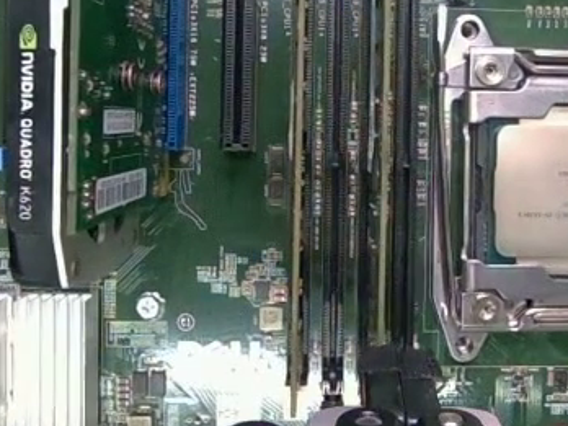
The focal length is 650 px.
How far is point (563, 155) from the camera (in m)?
0.188
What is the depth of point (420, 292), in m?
0.192
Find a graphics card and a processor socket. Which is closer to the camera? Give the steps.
Graphics card: pixel (38, 54), depth ≈ 12.0 cm
Processor socket: pixel (565, 193), depth ≈ 18.8 cm
Depths: 12.0 < 18.8
Closer: graphics card
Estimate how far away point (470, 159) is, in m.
0.190
